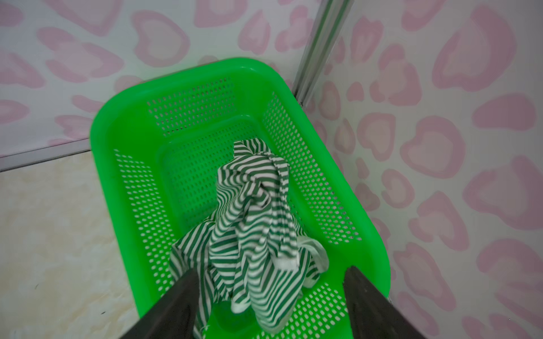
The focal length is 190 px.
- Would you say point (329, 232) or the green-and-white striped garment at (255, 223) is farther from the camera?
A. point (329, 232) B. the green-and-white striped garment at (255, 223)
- A. point (329, 232)
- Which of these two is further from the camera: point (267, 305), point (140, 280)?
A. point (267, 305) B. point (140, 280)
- A. point (267, 305)
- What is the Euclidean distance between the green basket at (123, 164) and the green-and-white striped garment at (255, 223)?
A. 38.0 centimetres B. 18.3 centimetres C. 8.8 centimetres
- B. 18.3 centimetres
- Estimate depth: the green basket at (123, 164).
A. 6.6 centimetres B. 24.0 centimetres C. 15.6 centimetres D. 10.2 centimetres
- B. 24.0 centimetres
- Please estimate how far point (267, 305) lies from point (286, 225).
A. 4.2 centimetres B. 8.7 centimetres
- B. 8.7 centimetres
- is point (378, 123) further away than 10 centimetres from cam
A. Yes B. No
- A. Yes
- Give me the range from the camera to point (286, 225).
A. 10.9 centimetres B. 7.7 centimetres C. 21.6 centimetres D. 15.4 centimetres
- C. 21.6 centimetres
